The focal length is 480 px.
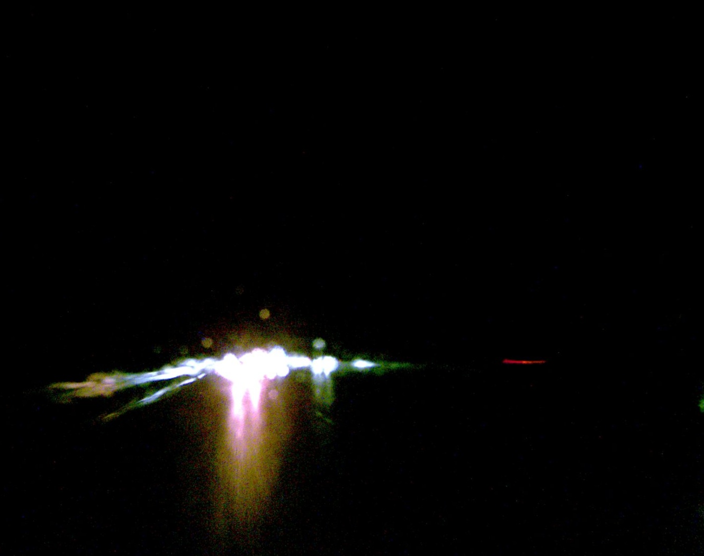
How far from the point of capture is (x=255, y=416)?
13126 mm

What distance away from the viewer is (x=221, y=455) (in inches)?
306

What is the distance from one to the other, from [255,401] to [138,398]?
18.1 ft

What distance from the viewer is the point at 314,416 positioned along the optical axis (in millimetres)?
13165

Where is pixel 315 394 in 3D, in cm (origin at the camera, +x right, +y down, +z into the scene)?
(-141, 476, 1985)

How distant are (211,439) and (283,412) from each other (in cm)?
479

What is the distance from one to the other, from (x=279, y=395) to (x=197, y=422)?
27.7ft

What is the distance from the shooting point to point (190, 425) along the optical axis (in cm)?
1123

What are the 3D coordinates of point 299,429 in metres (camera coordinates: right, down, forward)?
(-1.11, 3.38, 10.67)

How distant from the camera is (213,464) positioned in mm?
7083

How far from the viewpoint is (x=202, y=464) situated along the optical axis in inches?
276

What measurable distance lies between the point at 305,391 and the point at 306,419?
9659 mm

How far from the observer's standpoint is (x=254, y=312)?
3097 mm

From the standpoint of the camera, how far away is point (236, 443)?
345 inches

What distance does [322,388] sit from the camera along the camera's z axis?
23.7 metres

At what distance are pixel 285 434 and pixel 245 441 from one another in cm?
105

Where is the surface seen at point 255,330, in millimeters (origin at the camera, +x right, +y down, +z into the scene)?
(-612, 328, 3101)

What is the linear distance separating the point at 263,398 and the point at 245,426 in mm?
7759
